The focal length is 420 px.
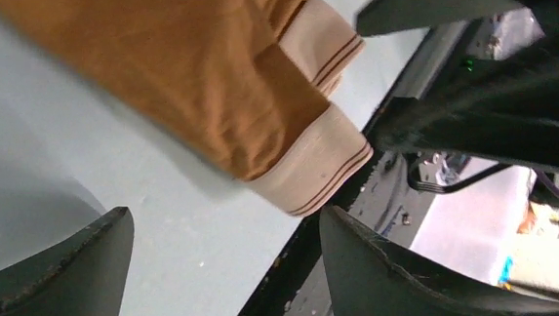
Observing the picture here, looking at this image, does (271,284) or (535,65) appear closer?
(535,65)

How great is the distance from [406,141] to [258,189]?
6.3 cm

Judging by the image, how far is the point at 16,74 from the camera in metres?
0.114

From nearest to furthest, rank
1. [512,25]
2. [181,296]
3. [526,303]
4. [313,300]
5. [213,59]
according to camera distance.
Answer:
[526,303] → [213,59] → [181,296] → [313,300] → [512,25]

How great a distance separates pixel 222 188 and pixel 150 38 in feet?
0.282

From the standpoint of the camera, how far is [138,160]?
0.154 m

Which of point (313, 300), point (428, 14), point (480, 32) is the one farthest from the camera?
point (480, 32)

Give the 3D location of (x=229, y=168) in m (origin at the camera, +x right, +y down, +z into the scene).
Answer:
(-0.021, 0.004, 0.170)

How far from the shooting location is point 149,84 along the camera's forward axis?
12.7 cm

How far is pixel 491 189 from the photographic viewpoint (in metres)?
0.629

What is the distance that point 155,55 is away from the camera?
12.7 centimetres

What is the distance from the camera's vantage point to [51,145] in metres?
0.126

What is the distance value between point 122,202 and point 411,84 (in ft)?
0.875

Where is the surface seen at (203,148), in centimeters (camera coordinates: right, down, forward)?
(-2.9, -0.4, 15.8)

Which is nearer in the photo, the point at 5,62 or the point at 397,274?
the point at 397,274

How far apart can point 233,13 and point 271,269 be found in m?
0.160

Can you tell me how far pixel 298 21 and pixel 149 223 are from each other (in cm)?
10.6

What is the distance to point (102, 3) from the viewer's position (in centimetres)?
11.6

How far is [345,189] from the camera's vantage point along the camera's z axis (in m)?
0.295

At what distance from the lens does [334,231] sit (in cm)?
13.6

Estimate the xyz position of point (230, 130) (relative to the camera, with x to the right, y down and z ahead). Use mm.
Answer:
(-19, -11, 159)

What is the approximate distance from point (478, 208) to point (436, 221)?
0.178 m
